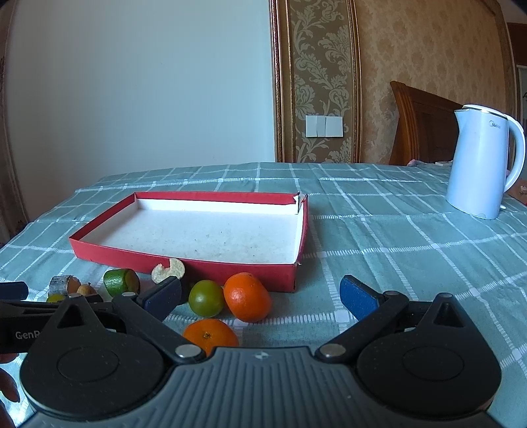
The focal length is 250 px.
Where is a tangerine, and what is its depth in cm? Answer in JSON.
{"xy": [247, 299], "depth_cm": 18.9}
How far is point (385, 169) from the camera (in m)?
0.679
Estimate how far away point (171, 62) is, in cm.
76.3
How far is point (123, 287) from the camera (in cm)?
21.5
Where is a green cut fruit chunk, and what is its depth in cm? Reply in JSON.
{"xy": [118, 281], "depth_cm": 21.5}
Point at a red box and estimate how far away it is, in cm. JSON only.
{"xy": [233, 232], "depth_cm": 35.4}
